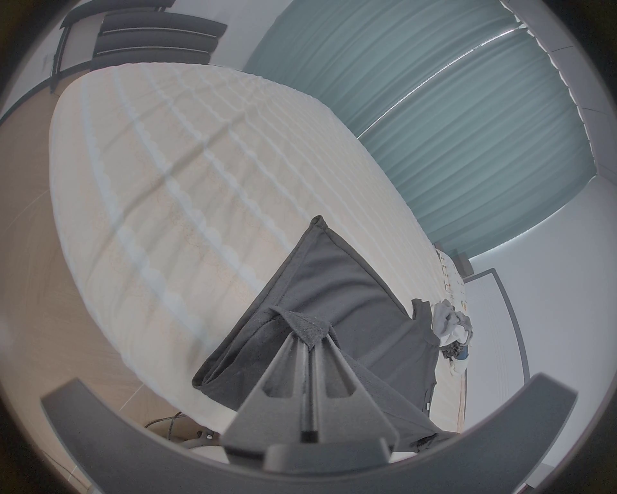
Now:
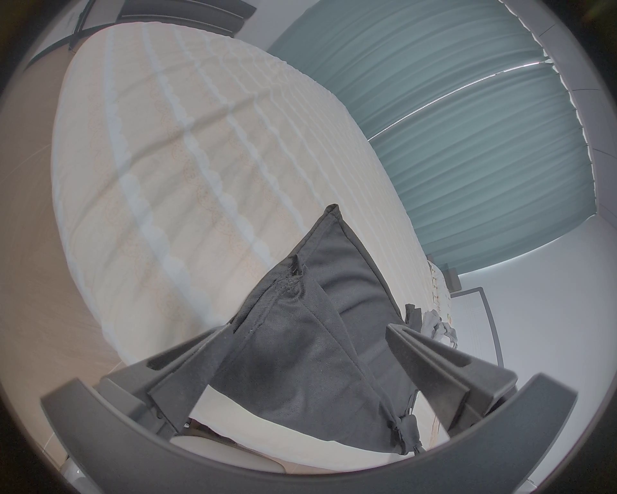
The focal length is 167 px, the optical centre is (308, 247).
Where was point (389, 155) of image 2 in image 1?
[383, 148]
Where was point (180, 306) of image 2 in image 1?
[182, 331]
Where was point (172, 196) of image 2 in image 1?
[163, 239]
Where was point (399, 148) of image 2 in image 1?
[390, 140]
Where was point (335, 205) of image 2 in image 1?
[320, 217]
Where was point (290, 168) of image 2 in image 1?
[270, 189]
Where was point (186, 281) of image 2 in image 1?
[184, 310]
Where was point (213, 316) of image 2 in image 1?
[209, 338]
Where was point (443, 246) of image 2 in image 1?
[449, 232]
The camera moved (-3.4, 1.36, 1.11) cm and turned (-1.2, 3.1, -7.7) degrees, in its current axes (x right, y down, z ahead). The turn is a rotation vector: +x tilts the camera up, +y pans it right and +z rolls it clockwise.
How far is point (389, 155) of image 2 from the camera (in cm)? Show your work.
Match in image 1: (383, 148)
Lens distortion: too large to triangulate
Depth ≈ 127.1 cm
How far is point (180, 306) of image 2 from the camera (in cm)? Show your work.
Match in image 1: (182, 331)
Lens distortion: too large to triangulate
Depth ≈ 10.1 cm
